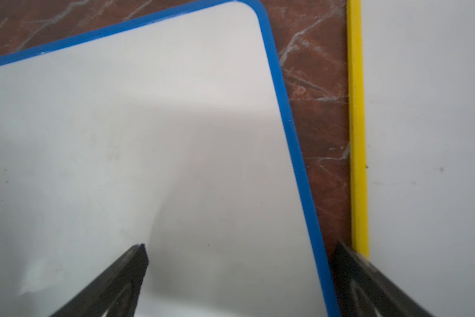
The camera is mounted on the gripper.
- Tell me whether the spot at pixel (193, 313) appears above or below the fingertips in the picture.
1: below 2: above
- 1
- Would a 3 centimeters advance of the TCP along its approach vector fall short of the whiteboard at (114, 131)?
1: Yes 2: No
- 1
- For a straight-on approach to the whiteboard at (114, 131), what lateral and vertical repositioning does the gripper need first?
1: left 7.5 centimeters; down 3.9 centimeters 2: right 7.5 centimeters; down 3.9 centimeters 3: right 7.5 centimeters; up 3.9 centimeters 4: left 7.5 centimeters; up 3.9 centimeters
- 4
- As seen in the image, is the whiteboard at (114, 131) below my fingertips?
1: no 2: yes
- 1
